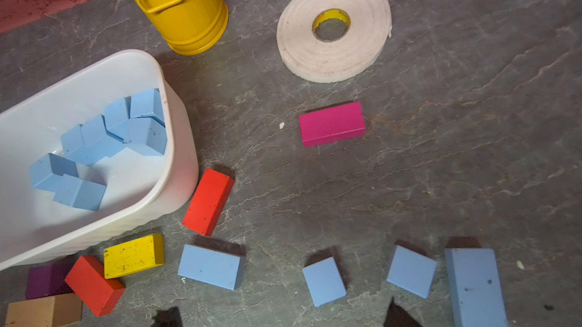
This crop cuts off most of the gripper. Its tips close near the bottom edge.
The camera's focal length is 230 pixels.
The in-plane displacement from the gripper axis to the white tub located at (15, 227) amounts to 0.308 m to the left and 0.069 m down.
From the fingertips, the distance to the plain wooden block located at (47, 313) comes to 0.271 m.
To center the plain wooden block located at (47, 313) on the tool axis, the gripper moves 0.229 m to the left and 0.115 m down.
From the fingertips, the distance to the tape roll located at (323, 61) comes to 0.240 m.
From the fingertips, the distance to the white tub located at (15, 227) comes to 0.353 m.
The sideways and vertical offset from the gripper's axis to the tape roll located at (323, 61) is 0.043 m to the right and 0.091 m up.
